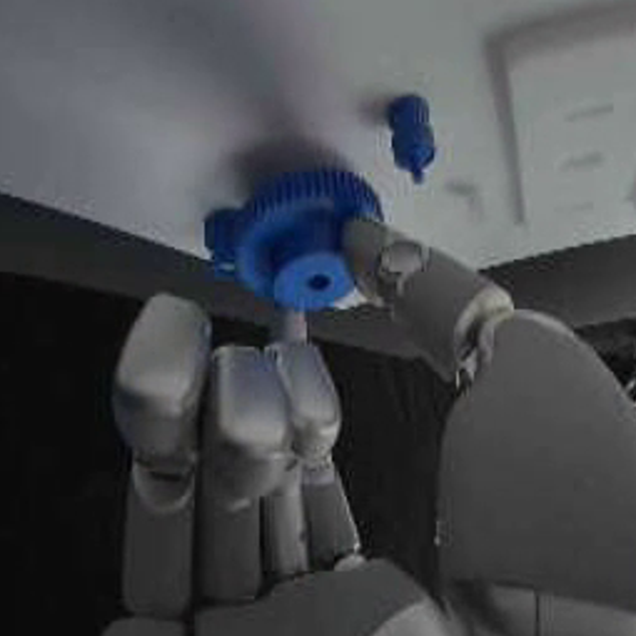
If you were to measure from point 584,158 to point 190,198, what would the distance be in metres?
0.161

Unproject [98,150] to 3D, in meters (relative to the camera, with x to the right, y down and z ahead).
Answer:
(-0.078, -0.049, 0.103)

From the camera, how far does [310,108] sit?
0.102 metres

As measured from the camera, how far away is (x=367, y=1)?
6.9cm

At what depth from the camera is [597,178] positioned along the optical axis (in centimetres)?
11.3

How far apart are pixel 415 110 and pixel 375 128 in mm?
18

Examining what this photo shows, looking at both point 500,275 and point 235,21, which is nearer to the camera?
point 235,21

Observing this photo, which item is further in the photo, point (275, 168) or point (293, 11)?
point (275, 168)

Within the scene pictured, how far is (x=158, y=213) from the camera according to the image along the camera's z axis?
0.143 m

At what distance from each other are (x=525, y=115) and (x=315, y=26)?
6.7 centimetres

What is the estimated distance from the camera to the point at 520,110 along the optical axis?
87 mm

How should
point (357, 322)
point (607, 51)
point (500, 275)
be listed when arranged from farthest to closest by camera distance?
point (357, 322), point (500, 275), point (607, 51)

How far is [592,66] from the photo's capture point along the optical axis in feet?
0.217

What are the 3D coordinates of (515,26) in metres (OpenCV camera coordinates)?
(0.049, -0.064, 0.069)

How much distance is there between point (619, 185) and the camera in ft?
0.377

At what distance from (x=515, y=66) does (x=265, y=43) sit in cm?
6.6

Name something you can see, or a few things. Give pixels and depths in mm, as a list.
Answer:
- small blue peg (412, 135): 95 mm

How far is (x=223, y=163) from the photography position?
122 millimetres
